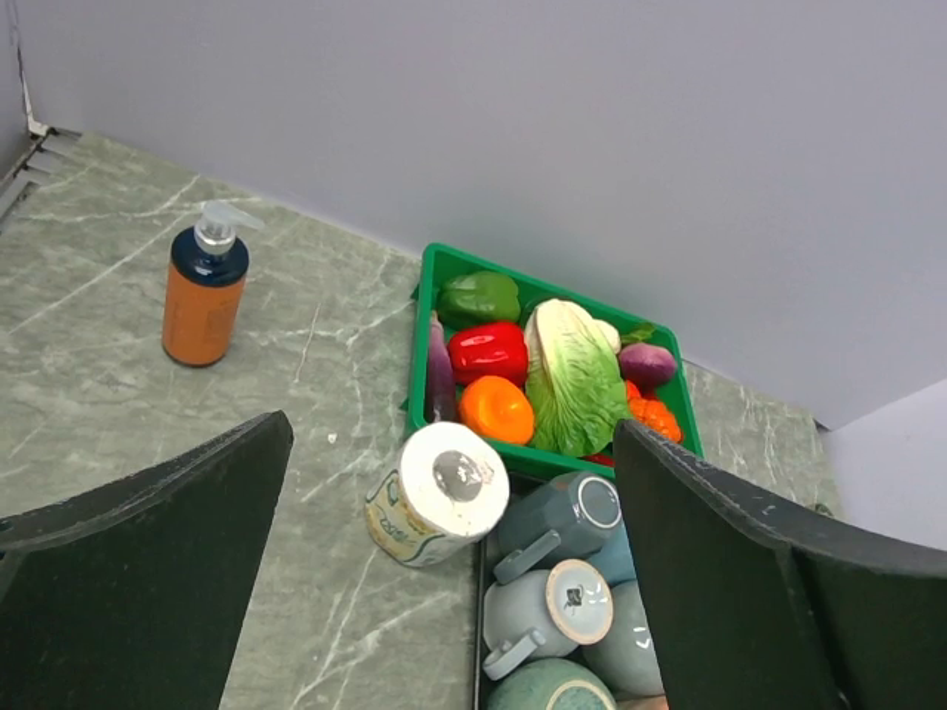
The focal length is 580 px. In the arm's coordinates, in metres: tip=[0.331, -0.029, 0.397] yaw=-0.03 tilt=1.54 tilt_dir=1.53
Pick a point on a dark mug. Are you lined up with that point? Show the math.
Dark mug: pixel (568, 519)
Where the gripper would land if lowered straight down: (224, 664)
Offset right in the picture ~ 0.242 m
Offset up in the picture ~ 0.122 m
Picture right, in the arm's axes = (cos(yaw), sin(yaw)) = (cos(-0.03), sin(-0.03)) = (1.000, -0.030)
Picture up, in the arm's axes = (-sin(yaw), cos(yaw)) = (0.030, 1.000)
Move = offset right * picture right + offset up * picture up = 0.242 * (1.000, -0.030) + 0.122 * (0.030, 1.000) = (0.246, 0.115) m
Target = tip + move = (0.331, -0.029) + (0.246, 0.115) = (0.577, 0.086) m
Distance to move = sqrt(0.246**2 + 0.115**2) = 0.272 m
Lined up (within 0.02 m)? 0.272 >= 0.02, so no
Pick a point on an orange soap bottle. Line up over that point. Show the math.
Orange soap bottle: pixel (203, 292)
Where the gripper would land if lowered straight down: (224, 664)
Offset right in the picture ~ -0.093 m
Offset up in the picture ~ 0.228 m
Picture right, in the arm's axes = (cos(yaw), sin(yaw)) = (cos(-0.03), sin(-0.03)) = (1.000, -0.030)
Picture up, in the arm's axes = (-sin(yaw), cos(yaw)) = (0.030, 1.000)
Move = offset right * picture right + offset up * picture up = -0.093 * (1.000, -0.030) + 0.228 * (0.030, 1.000) = (-0.086, 0.231) m
Target = tip + move = (0.331, -0.029) + (-0.086, 0.231) = (0.245, 0.202) m
Distance to move = sqrt((-0.086)**2 + 0.231**2) = 0.246 m
Lined up already (within 0.02 m)? 0.246 >= 0.02, so no
